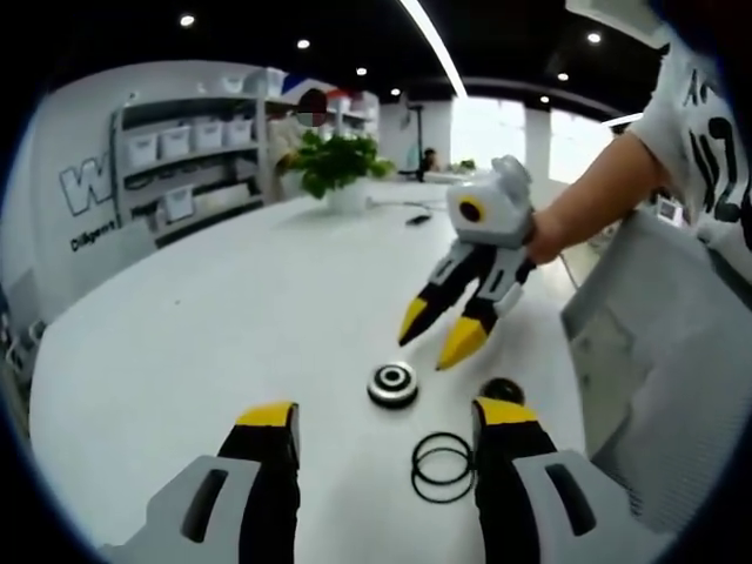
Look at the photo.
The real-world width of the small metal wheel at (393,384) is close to 39 mm.
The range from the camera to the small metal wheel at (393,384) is 190 mm.
